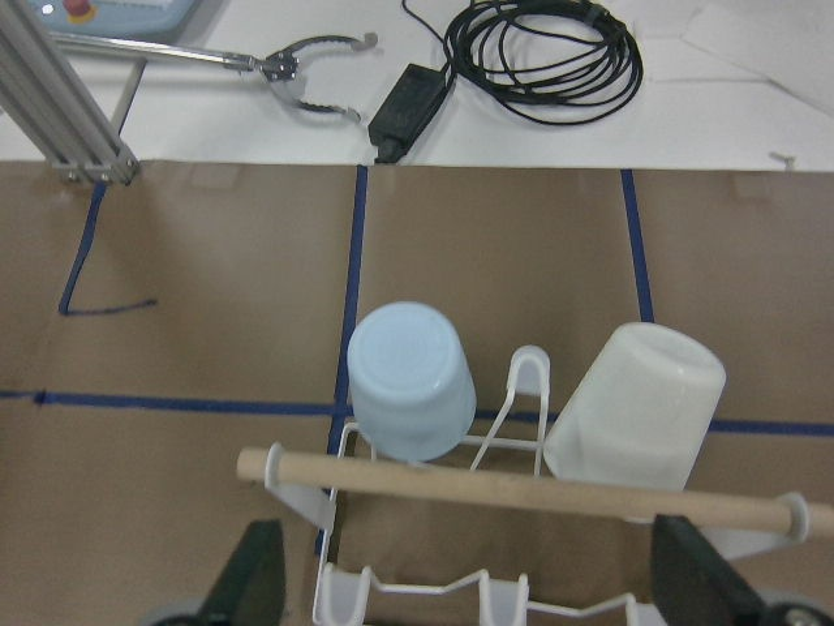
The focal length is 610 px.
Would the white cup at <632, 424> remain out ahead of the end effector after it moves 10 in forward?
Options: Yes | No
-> No
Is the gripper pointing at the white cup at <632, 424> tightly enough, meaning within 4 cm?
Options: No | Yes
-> No
